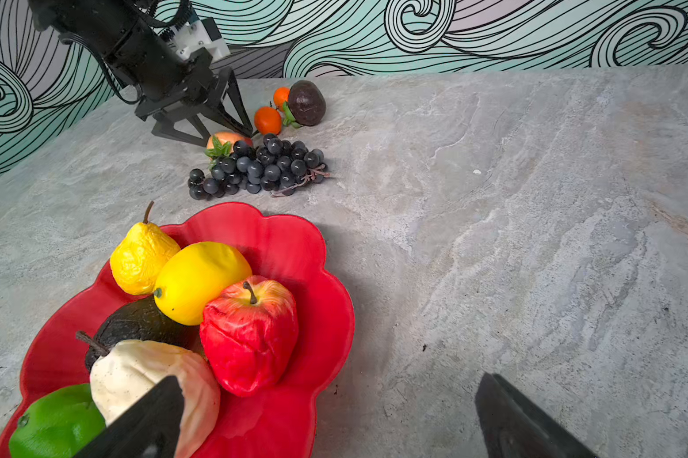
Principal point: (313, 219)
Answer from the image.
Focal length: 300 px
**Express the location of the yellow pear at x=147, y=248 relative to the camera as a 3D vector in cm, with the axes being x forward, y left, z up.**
(25.3, 15.4, -2.2)

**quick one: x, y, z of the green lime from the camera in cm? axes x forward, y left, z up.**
(17.8, 16.0, -11.2)

